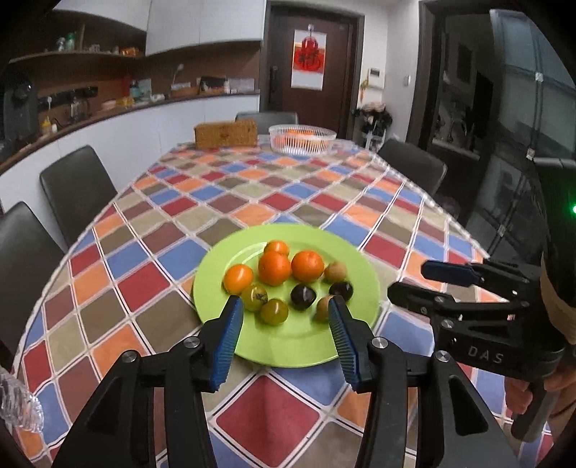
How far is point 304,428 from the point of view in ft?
0.46

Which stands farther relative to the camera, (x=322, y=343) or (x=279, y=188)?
(x=279, y=188)

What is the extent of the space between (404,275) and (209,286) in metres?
0.27

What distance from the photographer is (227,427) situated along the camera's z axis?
0.14 meters

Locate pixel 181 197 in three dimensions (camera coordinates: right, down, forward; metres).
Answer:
(-0.233, -0.107, 0.452)

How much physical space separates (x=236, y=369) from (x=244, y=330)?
41mm

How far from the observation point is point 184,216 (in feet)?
1.27

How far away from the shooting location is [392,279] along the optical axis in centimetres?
28.8

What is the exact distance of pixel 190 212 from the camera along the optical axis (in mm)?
403

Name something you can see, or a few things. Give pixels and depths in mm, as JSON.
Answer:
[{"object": "woven brown box", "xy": [226, 134], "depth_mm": 771}, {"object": "green plate", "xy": [306, 346], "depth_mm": 193}, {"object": "white basket", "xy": [301, 139], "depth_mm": 716}]

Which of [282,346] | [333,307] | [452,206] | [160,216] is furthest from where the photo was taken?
[452,206]

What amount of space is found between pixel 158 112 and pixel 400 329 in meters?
2.10

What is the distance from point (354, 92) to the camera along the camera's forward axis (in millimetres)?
1778

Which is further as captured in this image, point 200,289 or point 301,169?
point 301,169

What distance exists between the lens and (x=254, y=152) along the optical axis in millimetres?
748

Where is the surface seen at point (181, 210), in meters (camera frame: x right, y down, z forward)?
(-0.210, -0.070, 0.408)

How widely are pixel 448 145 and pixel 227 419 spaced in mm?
2495

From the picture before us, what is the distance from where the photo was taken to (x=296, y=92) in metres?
1.89
